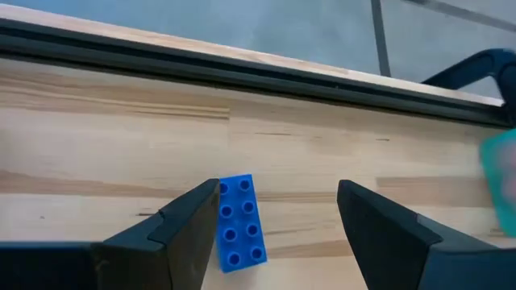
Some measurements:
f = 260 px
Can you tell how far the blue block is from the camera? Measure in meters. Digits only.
0.186

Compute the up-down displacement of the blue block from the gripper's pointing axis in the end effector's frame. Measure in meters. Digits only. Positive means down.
0.058

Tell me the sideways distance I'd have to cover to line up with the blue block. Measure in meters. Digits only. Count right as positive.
-0.024

